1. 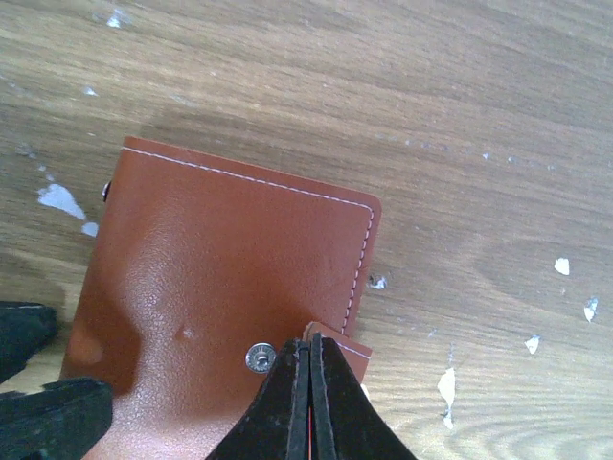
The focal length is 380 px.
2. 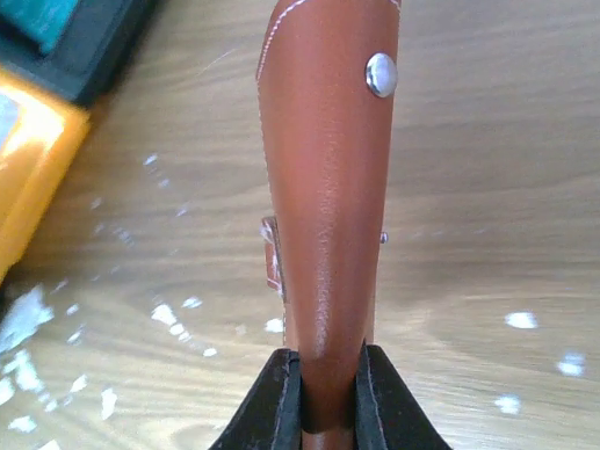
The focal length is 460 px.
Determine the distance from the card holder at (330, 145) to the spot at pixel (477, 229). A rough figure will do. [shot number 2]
~13 centimetres.
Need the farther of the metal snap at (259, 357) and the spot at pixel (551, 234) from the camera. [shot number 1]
The spot at pixel (551, 234).
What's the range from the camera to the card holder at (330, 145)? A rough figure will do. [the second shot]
~7 centimetres.
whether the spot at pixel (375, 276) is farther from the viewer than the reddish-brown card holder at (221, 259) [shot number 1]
Yes.
